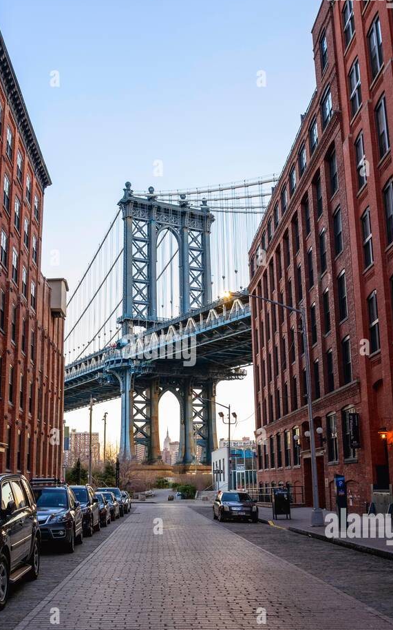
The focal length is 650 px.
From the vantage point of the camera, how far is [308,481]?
120 feet

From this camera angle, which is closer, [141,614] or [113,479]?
[141,614]

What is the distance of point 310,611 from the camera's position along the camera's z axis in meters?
7.86

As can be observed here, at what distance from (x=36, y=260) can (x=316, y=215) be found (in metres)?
19.5

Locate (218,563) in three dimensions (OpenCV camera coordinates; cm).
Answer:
(45, 501, 1285)

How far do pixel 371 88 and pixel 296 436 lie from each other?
63.8 ft

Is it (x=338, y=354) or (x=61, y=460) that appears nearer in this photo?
(x=338, y=354)

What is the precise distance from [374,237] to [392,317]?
3.59 m

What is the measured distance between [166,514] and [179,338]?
39094mm

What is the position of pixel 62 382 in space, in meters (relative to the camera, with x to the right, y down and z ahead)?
(-11.31, 5.71, 54.67)

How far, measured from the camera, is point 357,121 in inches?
1195

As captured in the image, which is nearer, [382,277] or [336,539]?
[336,539]

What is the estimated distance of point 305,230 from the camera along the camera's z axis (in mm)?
39429

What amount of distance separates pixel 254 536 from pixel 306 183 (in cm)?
2372

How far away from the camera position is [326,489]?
108 ft

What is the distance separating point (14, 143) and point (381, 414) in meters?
26.3

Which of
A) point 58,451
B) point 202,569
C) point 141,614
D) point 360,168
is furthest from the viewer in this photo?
point 58,451

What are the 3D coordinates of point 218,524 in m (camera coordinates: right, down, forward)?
(0.93, 8.73, 26.72)

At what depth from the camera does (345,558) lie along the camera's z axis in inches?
551

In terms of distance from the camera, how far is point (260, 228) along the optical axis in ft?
181

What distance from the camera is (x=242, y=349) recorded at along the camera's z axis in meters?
80.1

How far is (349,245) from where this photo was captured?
3016cm

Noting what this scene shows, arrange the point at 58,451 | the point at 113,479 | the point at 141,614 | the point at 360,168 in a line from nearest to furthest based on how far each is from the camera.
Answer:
the point at 141,614
the point at 360,168
the point at 58,451
the point at 113,479
